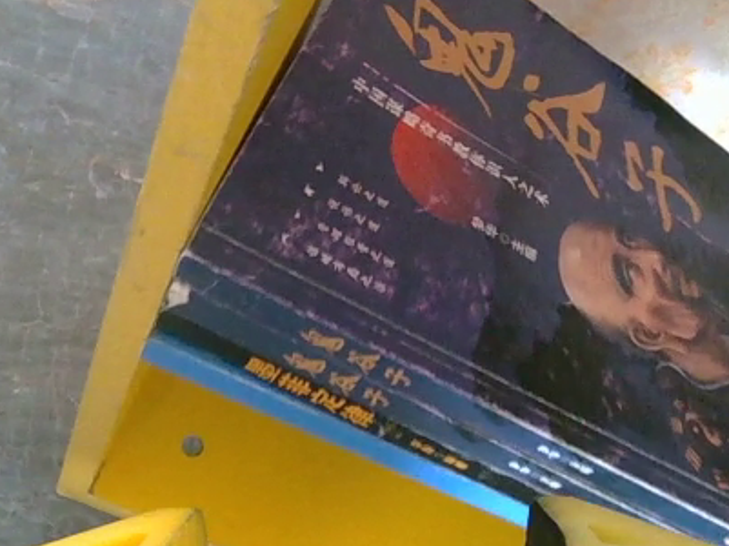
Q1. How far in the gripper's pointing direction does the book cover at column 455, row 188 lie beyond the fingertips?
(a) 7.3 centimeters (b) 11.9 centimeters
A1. (b)

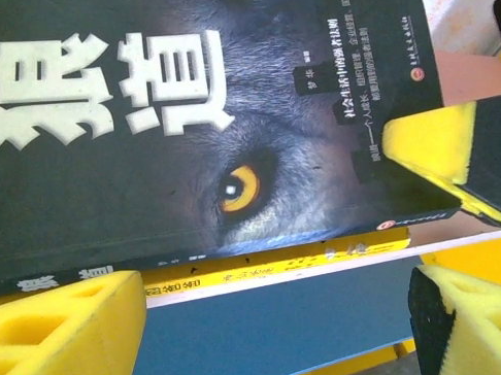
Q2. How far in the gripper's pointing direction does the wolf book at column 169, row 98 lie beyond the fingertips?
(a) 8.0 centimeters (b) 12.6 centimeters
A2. (a)

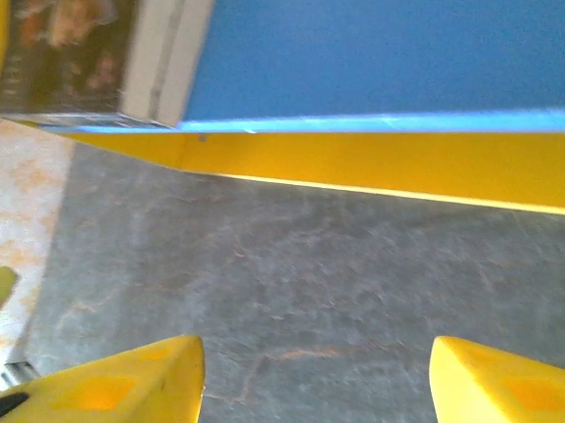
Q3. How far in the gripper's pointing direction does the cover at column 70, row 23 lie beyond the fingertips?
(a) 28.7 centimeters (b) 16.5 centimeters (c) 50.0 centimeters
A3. (b)

